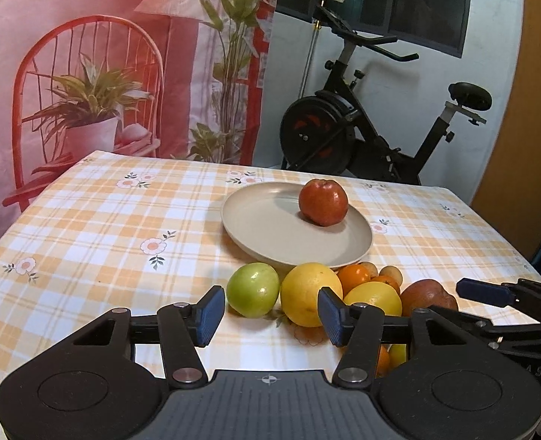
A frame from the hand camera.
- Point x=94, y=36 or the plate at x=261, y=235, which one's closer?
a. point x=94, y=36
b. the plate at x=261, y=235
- b.
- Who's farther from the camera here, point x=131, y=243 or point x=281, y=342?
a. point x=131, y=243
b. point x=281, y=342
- a.
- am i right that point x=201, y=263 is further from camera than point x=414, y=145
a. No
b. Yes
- a.
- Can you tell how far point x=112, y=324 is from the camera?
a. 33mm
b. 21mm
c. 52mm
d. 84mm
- d.
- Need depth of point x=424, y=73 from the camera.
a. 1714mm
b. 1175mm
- b.
